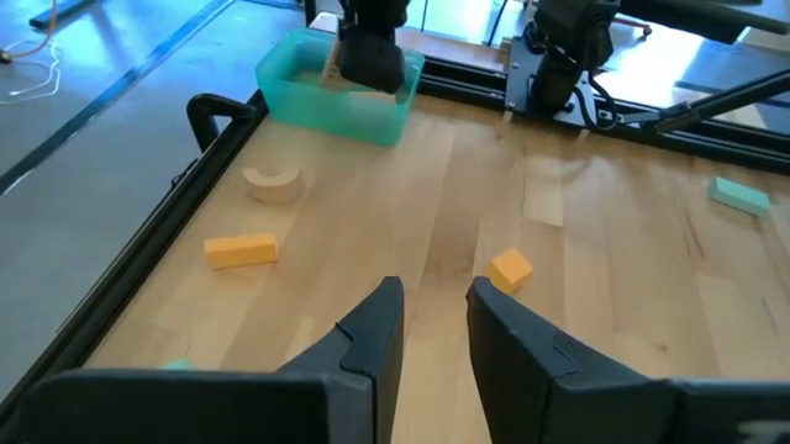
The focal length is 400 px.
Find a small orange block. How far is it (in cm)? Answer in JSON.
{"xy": [509, 270], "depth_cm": 37.5}
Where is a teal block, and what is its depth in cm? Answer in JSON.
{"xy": [731, 193], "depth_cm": 50.1}
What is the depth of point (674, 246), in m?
0.454
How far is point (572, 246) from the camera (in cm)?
43.9
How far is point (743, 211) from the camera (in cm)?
50.2
